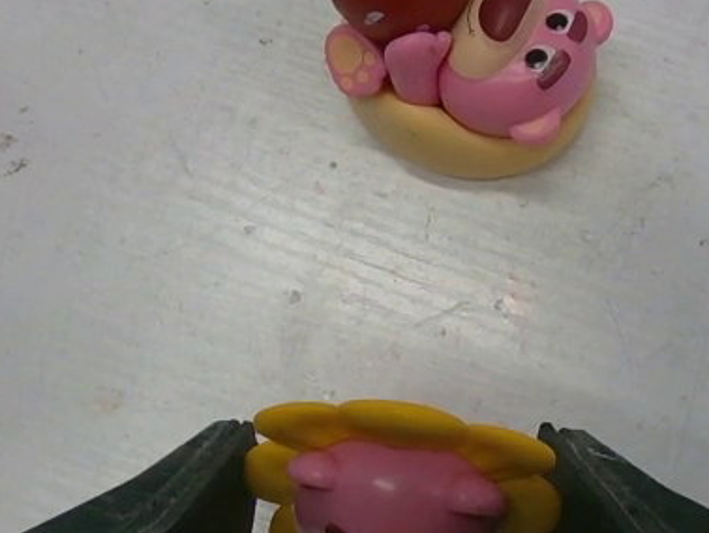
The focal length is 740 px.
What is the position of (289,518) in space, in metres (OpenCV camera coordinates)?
(-0.012, 0.046, 0.134)

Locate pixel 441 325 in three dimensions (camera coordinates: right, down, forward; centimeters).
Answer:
(2.1, 1.4, 17.3)

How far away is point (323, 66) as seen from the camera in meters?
0.193

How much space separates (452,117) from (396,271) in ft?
0.126

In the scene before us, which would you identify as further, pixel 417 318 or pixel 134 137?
pixel 134 137

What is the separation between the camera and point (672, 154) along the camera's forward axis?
175 mm

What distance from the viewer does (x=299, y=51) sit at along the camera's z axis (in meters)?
0.195

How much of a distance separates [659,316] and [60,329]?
0.144 m

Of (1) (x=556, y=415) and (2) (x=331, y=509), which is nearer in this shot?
(2) (x=331, y=509)

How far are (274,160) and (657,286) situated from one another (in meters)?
0.098

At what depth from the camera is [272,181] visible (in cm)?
18.7

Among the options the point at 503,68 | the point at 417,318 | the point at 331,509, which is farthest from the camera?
the point at 417,318

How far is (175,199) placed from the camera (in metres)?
0.190

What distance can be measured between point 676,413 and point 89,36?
17.6 centimetres

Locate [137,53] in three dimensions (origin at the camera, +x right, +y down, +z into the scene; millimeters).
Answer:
(-56, -55, 201)

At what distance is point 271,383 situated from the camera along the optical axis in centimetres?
17.5

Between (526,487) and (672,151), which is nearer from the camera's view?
(526,487)

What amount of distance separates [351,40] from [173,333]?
80mm

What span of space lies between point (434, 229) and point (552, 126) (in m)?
0.039

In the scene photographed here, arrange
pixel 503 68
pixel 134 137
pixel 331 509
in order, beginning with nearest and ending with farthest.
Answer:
pixel 331 509 → pixel 503 68 → pixel 134 137

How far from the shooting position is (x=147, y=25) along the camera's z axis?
7.96 inches

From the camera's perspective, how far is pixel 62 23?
20.6 centimetres

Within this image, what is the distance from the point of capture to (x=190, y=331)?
18.1cm
